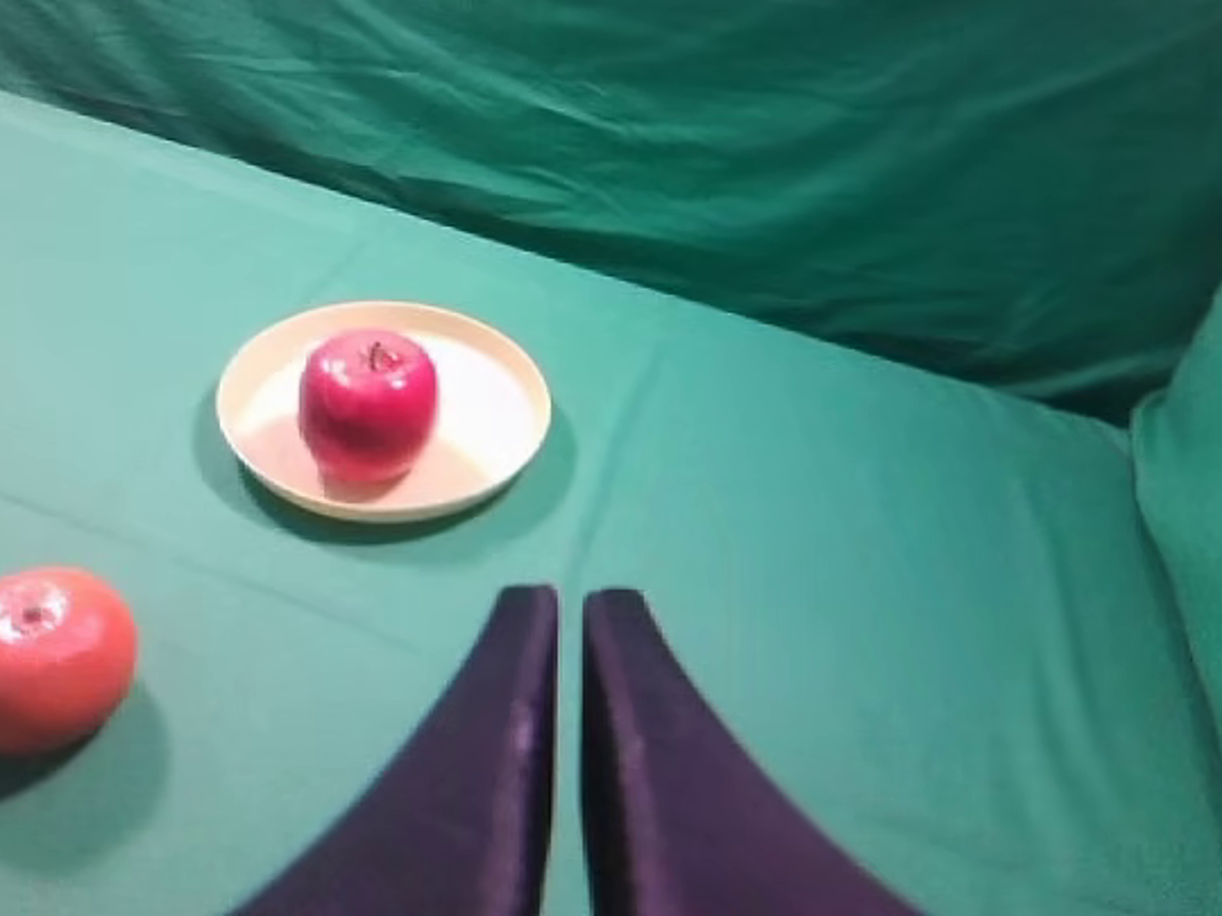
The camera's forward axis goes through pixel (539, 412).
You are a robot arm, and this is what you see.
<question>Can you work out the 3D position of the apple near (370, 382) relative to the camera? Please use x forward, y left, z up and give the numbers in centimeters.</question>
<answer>[57.6, 7.1, 1.3]</answer>
